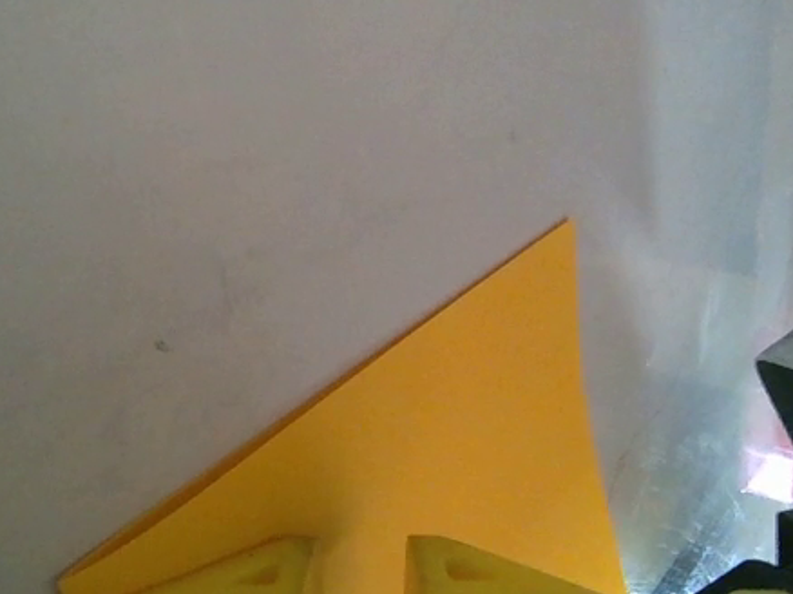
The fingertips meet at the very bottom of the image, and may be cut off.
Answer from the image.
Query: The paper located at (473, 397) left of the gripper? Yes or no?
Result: no
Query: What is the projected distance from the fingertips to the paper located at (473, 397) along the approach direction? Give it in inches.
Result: 1.1 inches
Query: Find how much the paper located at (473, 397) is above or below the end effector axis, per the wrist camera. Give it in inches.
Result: up by 0.4 inches
